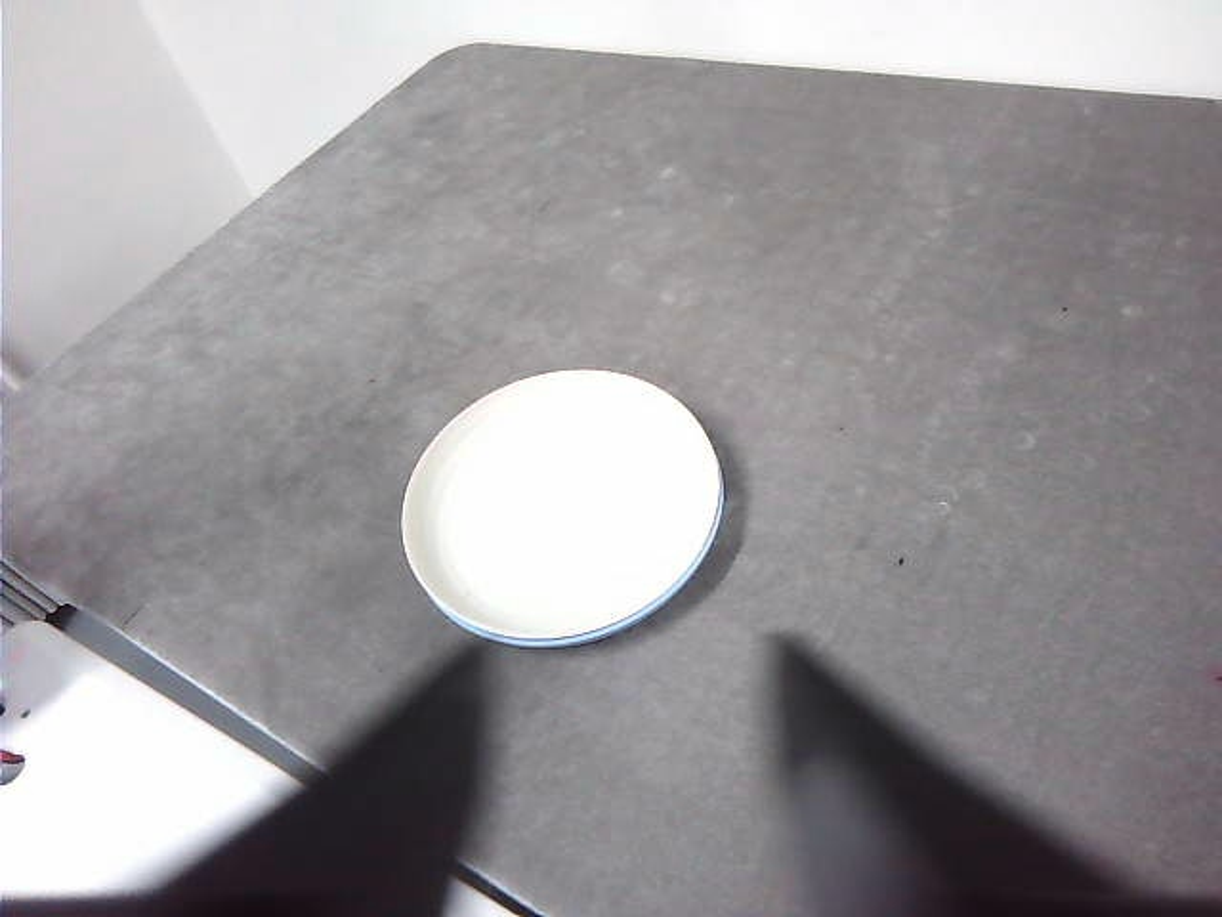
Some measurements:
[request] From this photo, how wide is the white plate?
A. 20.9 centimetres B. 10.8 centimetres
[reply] A
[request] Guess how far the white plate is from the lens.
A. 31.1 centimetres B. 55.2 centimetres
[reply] B
